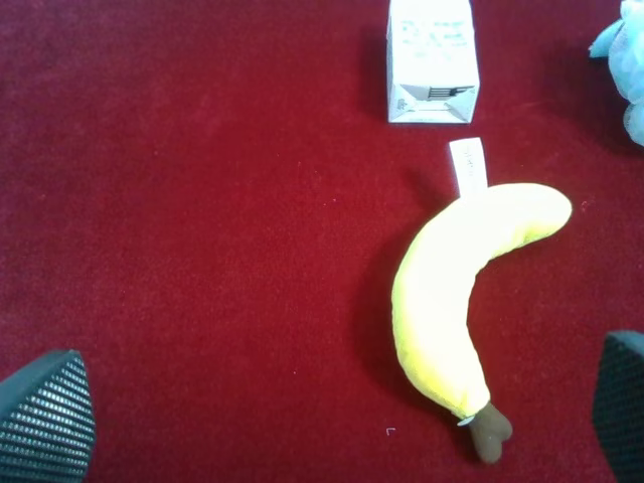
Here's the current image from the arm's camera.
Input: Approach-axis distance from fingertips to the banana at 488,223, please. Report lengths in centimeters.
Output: Approximately 25.6 cm
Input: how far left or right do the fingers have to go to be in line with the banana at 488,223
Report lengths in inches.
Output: Right 4.0 in
